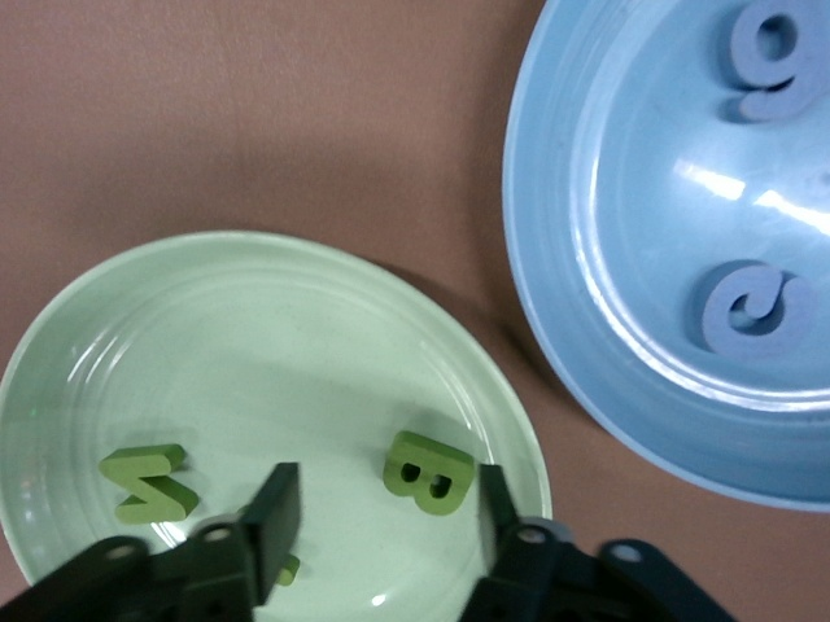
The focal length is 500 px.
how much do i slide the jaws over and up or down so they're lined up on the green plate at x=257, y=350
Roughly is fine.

Left: 5 centimetres, then up: 5 centimetres

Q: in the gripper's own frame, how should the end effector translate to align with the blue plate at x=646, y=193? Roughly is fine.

Right: 8 centimetres, then up: 10 centimetres

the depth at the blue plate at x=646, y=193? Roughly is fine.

Approx. 15 centimetres

